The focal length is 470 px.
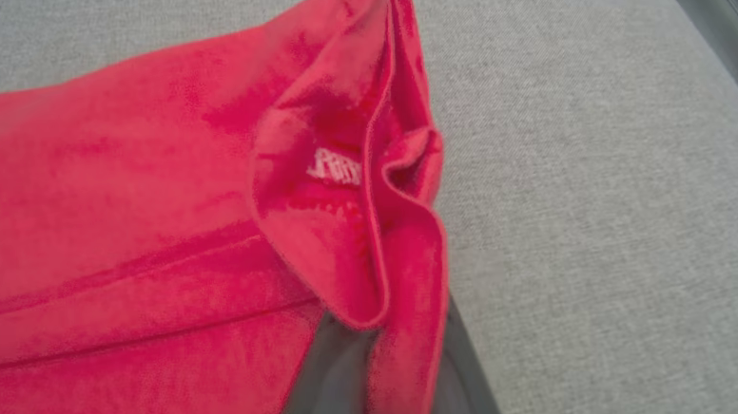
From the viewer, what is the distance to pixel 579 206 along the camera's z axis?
146mm

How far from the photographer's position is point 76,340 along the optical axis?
11.2 cm

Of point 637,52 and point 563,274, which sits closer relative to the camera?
point 563,274

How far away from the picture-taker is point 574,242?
0.459ft

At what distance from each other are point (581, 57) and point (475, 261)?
0.329 feet

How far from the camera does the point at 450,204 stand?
0.468ft

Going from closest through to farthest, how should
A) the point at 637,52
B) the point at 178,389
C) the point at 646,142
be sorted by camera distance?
the point at 178,389 < the point at 646,142 < the point at 637,52

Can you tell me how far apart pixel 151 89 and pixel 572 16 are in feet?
0.534

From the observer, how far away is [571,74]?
0.568 ft

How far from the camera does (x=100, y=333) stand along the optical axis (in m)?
0.112

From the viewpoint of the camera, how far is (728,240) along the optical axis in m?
0.144

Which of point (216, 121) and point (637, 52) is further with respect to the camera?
point (637, 52)

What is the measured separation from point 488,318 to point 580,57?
0.372 ft

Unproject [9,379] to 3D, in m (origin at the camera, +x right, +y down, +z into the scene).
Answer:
(-0.084, 0.041, 0.110)

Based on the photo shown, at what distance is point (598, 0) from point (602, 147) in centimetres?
8.0

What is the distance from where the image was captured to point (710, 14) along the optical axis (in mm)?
692

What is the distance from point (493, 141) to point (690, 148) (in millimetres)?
72

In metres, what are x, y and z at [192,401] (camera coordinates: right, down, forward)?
(-0.040, 0.044, 0.108)

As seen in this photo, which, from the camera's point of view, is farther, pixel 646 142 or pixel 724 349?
pixel 646 142

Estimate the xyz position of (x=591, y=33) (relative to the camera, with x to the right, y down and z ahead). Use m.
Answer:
(0.089, -0.070, 0.185)

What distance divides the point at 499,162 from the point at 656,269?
57mm

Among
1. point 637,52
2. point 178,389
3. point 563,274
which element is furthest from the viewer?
point 637,52

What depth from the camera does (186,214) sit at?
12.6cm
